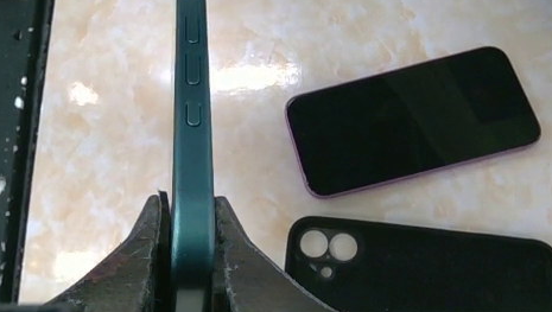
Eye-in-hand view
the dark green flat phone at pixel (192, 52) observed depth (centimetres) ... 12
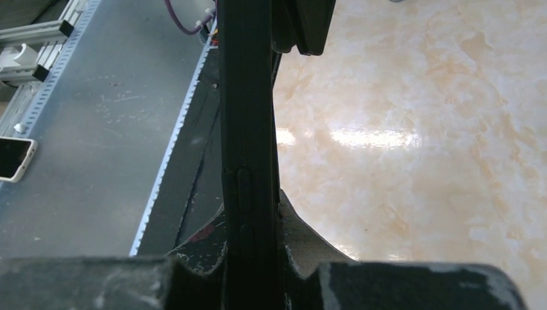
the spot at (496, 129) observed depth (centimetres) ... 33
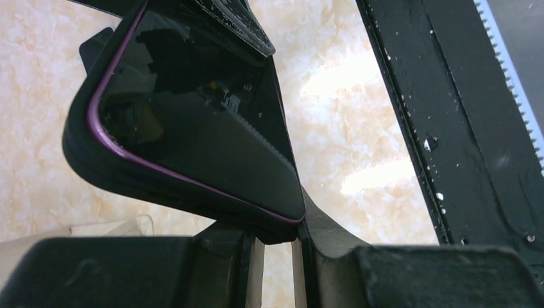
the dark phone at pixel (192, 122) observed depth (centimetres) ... 9
